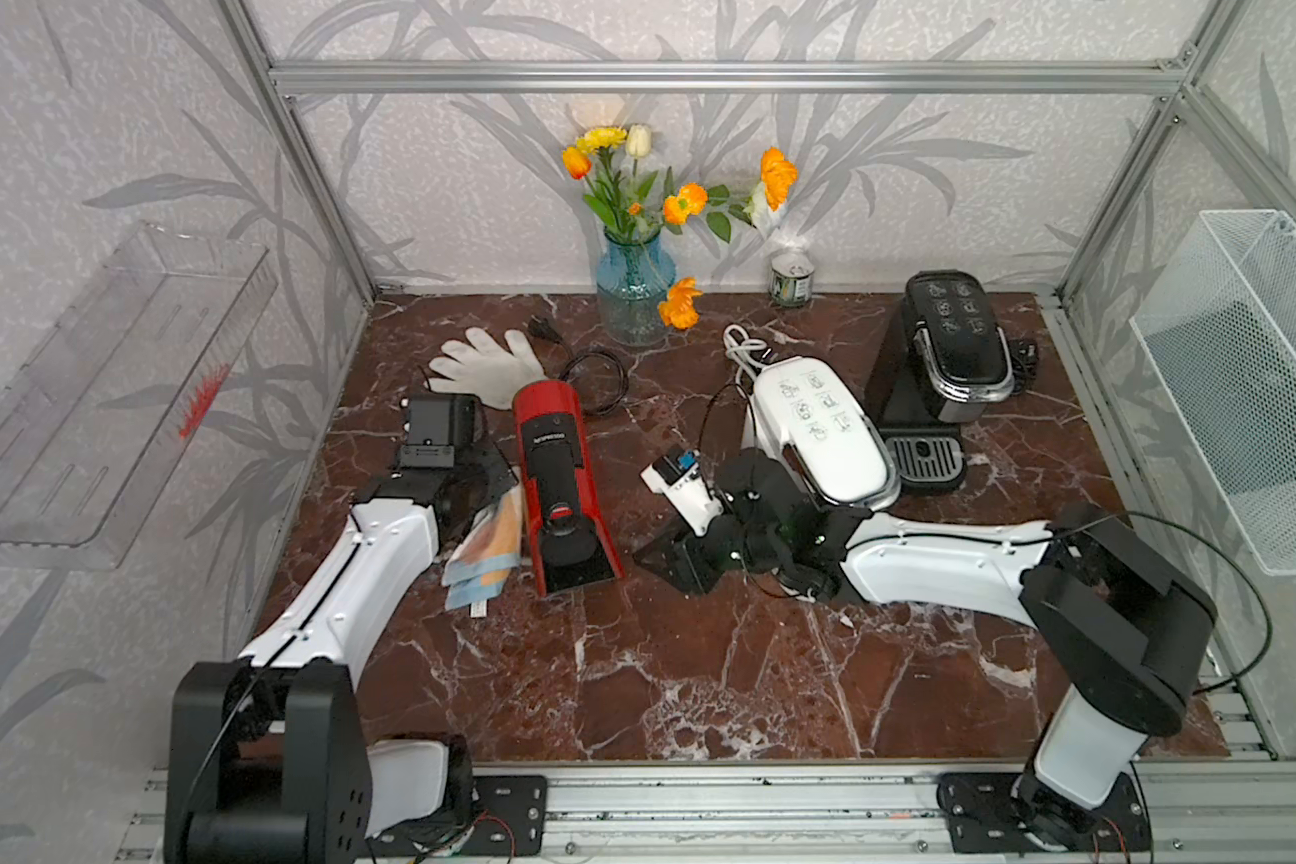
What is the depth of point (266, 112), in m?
0.976
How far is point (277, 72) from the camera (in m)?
0.943
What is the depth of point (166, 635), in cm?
81.0
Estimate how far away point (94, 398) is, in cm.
71.1
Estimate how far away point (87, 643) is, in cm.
70.3
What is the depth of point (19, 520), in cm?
63.0
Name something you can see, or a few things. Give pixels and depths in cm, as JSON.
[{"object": "white power cable", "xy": [742, 347], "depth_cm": 111.2}, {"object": "black coffee machine", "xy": [937, 361], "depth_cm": 84.4}, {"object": "small green can", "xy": [792, 276], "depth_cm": 118.0}, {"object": "blue glass vase with flowers", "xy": [638, 296], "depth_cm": 107.8}]
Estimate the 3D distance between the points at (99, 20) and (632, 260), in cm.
62.5
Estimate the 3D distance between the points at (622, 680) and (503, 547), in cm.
21.7
